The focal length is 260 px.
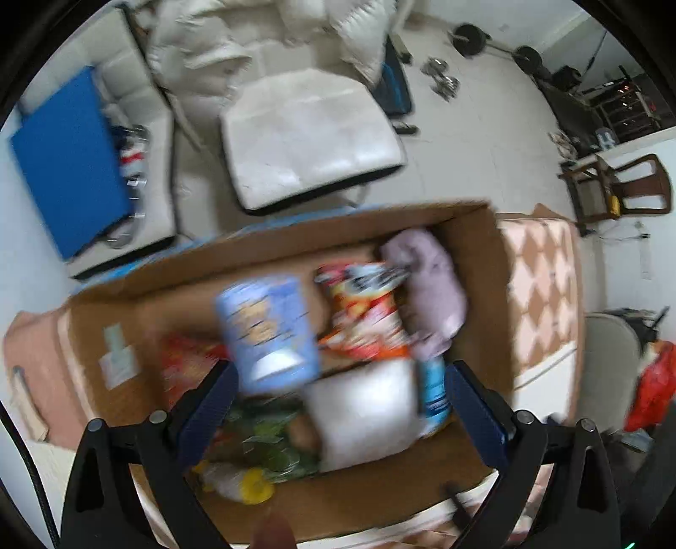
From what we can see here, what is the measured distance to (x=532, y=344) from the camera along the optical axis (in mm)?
306

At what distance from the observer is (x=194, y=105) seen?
500 millimetres

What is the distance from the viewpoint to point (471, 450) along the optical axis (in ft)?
0.668

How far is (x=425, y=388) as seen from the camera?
24.5 cm

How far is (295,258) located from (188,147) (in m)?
1.032

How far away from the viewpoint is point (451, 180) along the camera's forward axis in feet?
3.443

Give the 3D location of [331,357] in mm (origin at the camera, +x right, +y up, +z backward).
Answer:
(-5, -72, -249)

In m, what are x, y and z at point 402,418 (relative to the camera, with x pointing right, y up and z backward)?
(0.062, -0.124, -0.211)

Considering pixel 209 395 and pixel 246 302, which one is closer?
pixel 209 395

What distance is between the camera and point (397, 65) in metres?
0.884

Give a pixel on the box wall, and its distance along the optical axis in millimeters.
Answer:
[486,270], 187 millimeters

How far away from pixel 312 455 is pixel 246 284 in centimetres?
18.6

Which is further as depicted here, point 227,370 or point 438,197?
point 438,197

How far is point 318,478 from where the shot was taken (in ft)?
0.709

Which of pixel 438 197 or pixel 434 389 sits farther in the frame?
pixel 438 197

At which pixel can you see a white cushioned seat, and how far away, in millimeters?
(307, 138), 567 millimeters

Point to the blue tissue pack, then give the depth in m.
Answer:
(268, 332), 0.214 m

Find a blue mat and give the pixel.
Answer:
(67,161)

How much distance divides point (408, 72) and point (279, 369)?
1.522 meters

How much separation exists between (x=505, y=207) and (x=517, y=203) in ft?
0.382

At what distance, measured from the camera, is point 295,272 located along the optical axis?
0.801 ft
